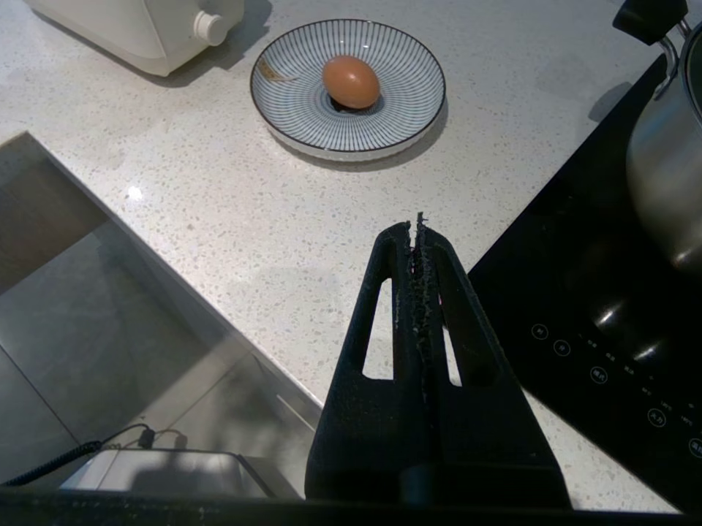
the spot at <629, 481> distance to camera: 0.300 metres
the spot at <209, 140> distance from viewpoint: 0.442 metres
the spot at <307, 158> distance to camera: 0.433 metres
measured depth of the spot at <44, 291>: 1.282 metres
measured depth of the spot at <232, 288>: 0.367 metres
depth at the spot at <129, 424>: 1.118 metres
